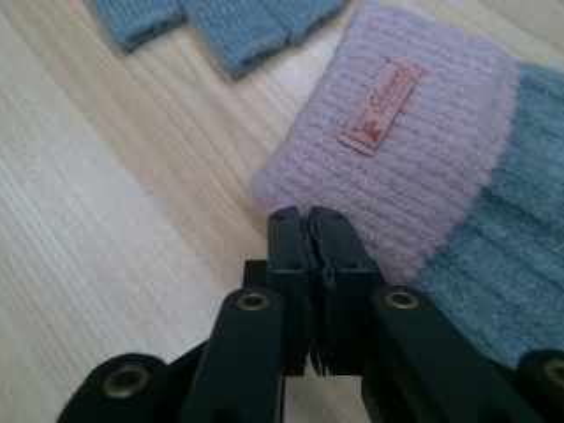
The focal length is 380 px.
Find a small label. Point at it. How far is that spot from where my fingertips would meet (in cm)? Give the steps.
Where the fingertips would meet: pixel (302, 233), depth: about 11.2 cm
Small label: pixel (379, 106), depth: about 12.7 cm
Ahead = object depth - fingertip depth = 12.7 - 11.2 = 1.5 cm
Right of the fingertips: about 2.7 cm
Down from the fingertips: about -4.1 cm
Total distance = sqrt(ahead^2 + right^2 + down^2) = sqrt(1.5^2 + 2.7^2 + (-4.1)^2) = 5.1 cm
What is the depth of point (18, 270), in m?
0.121
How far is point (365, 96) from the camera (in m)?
0.129
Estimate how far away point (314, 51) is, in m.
0.136
